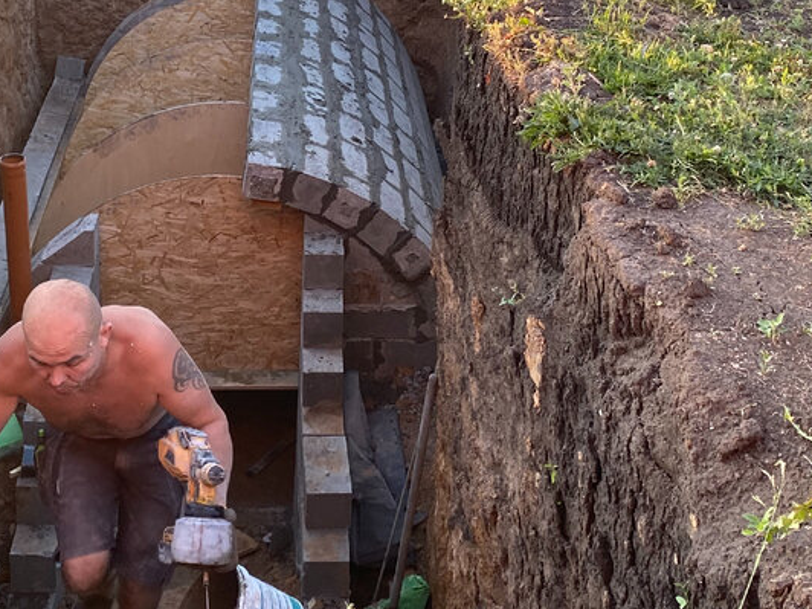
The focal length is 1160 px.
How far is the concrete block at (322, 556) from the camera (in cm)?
512.1
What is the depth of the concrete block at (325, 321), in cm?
554.7
